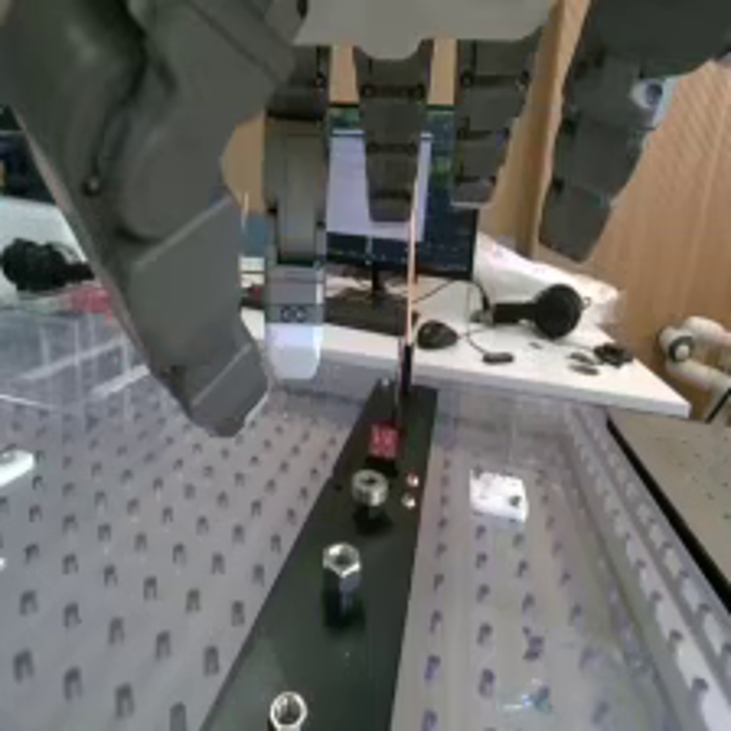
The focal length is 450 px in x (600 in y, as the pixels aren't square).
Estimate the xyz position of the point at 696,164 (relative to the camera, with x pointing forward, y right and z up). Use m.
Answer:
(2.416, 1.779, 0.819)

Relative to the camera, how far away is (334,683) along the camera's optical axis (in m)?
0.189

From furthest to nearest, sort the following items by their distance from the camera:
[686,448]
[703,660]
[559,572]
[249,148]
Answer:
[249,148] → [686,448] → [559,572] → [703,660]

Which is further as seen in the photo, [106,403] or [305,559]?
[106,403]

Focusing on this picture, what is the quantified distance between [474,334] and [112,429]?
82.9 centimetres

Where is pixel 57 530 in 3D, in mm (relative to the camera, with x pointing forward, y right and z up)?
(265, -187, -75)

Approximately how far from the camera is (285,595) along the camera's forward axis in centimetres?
22.7

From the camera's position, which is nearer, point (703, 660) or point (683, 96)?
point (703, 660)

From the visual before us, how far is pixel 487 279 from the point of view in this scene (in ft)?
3.905

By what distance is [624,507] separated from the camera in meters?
0.339

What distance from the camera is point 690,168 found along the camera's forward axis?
95.26 inches

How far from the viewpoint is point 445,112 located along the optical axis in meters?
1.123

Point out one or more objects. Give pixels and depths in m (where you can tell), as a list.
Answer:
- bearing (370, 487): 0.285 m
- bar (350, 637): 0.208 m
- larger nut (341, 562): 0.224 m
- smaller nut (288, 709)

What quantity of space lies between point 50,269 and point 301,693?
43.47 inches

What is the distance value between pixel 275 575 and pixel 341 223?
1047mm

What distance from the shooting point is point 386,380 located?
50.7 cm

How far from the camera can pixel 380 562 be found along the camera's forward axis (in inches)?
9.99

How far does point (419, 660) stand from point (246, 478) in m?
0.170
